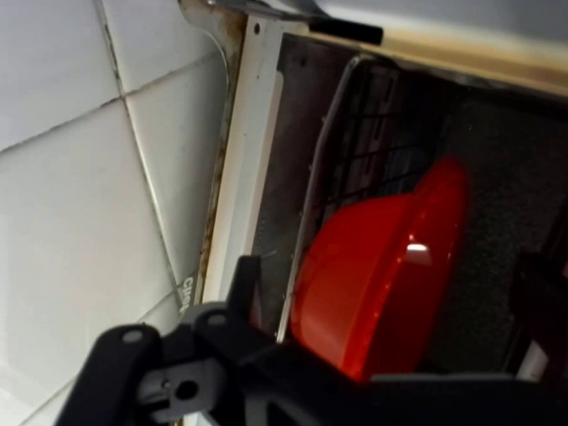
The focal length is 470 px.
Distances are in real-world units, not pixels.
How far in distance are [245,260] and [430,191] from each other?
9.7 centimetres

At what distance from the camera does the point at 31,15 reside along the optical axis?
0.15 m

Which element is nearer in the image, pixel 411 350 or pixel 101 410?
pixel 101 410

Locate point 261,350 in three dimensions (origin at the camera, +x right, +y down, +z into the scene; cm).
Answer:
(-0.5, 2.8, 9.8)

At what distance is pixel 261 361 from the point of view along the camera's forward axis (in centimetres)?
9.3

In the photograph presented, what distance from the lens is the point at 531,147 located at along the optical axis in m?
0.36

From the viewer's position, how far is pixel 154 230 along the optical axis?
228 mm

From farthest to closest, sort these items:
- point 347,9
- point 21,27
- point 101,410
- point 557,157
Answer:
1. point 557,157
2. point 347,9
3. point 21,27
4. point 101,410

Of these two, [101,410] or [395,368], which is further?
[395,368]

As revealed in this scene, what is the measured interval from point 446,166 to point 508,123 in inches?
6.92

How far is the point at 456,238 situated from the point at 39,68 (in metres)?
0.21

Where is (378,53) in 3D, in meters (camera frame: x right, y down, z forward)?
(0.037, -0.062, 0.184)

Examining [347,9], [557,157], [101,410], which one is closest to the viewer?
[101,410]

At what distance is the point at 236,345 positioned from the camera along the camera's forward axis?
0.10 metres

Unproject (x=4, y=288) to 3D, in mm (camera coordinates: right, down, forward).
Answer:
(-100, 27, 175)

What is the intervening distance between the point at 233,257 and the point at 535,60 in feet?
0.50

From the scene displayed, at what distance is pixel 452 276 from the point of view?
0.41 meters

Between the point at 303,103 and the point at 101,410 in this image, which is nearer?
the point at 101,410

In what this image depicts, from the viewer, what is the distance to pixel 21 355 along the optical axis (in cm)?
19.1

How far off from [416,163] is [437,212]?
0.427 feet

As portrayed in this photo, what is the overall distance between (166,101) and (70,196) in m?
0.06

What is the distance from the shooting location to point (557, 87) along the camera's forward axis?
0.493 feet

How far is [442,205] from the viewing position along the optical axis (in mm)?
234
